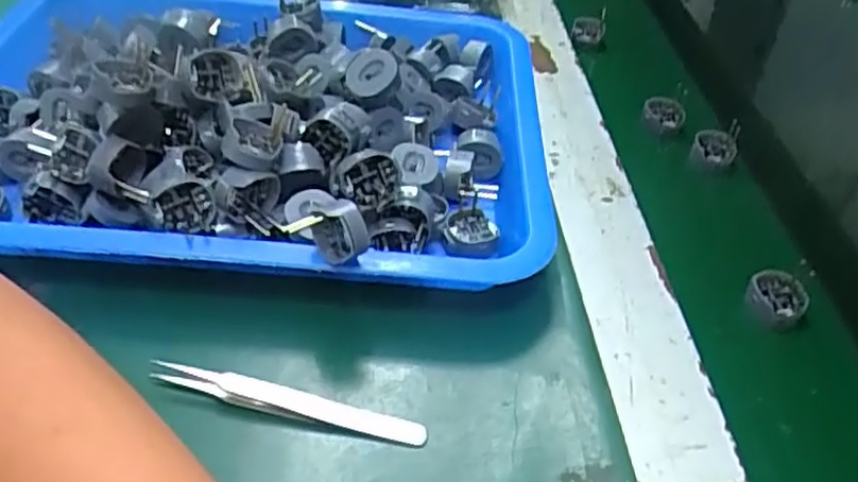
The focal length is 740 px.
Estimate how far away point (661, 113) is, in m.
0.496
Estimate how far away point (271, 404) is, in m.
0.296
